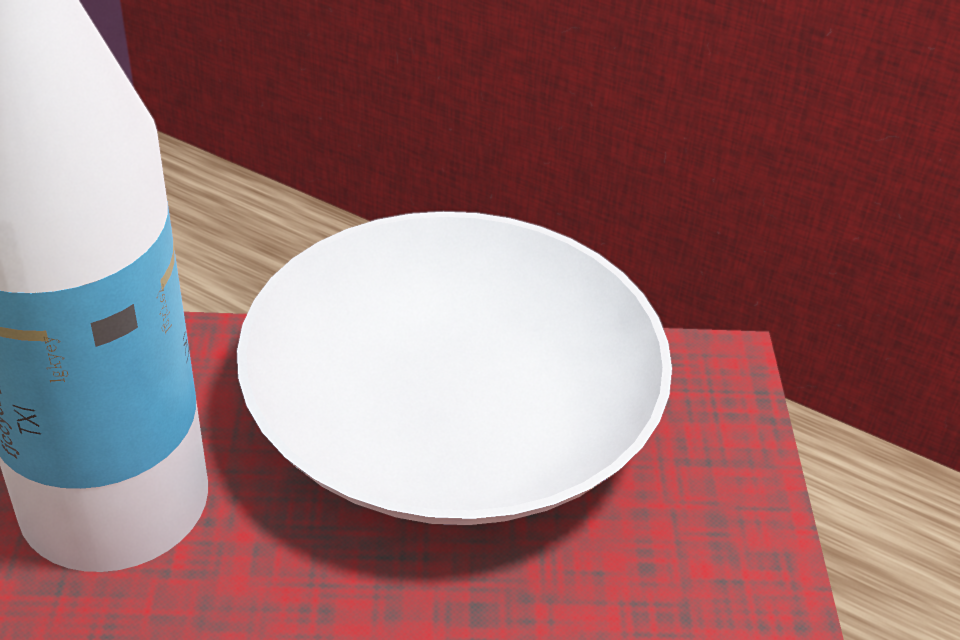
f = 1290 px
Looking through the camera, pixel (22, 218) is about 0.300 m away.
The distance from the camera to pixel (703, 109) is 0.832 m.
Measured from the camera, the closer of pixel (622, 262) and the bowl @ (454, 367) is the bowl @ (454, 367).
Relative to the camera, pixel (862, 446) sits at a depth of 0.448 m.
The camera depth at pixel (181, 202) is 0.528 m.
Measured from the camera, pixel (812, 578) is 0.405 m away.
In this image, the depth of pixel (634, 372) is roughly 0.438 m.
Pixel (181, 202) and the bowl @ (454, 367) are 0.147 m apart.
